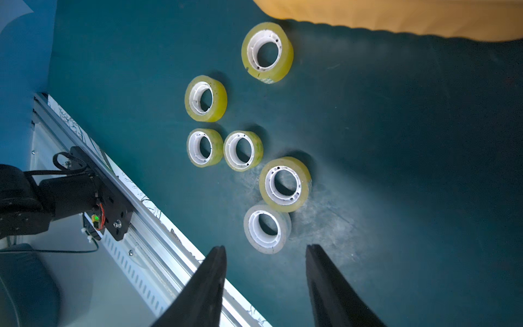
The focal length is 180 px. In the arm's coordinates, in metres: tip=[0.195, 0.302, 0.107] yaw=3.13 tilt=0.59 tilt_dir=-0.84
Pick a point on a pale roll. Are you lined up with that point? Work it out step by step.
Pale roll: pixel (267, 228)
Spot straight below the gripper: (301, 209)
Error right in the image ≈ -0.037 m
Error up in the image ≈ -0.024 m
Image right, in the arm's axes = (cos(yaw), sin(yaw)) = (cos(3.13), sin(3.13)) = (-1.000, 0.012)
Image up, in the arm's axes = (-sin(yaw), cos(yaw)) = (-0.012, -1.000)
Move = error right · image right + error up · image up = -0.037 · (-1.000, 0.012) + (-0.024) · (-0.012, -1.000) = (0.037, 0.024) m
Target = tip + move = (0.195, 0.302) + (0.037, 0.024) = (0.232, 0.326) m
Distance to move = √(0.037² + 0.024²) = 0.044 m
Lined up (within 0.02 m)? 0.044 ≥ 0.02, so no
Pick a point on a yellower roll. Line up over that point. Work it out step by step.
Yellower roll: pixel (285, 184)
Spot straight below the gripper: (301, 209)
Error right in the image ≈ -0.017 m
Error up in the image ≈ 0.022 m
Image right, in the arm's axes = (cos(yaw), sin(yaw)) = (cos(3.13), sin(3.13)) = (-1.000, 0.012)
Image up, in the arm's axes = (-sin(yaw), cos(yaw)) = (-0.012, -1.000)
Move = error right · image right + error up · image up = -0.017 · (-1.000, 0.012) + 0.022 · (-0.012, -1.000) = (0.017, -0.022) m
Target = tip + move = (0.195, 0.302) + (0.017, -0.022) = (0.212, 0.280) m
Distance to move = √(0.017² + (-0.022)²) = 0.028 m
Lined up already (within 0.02 m)? 0.028 ≥ 0.02, so no
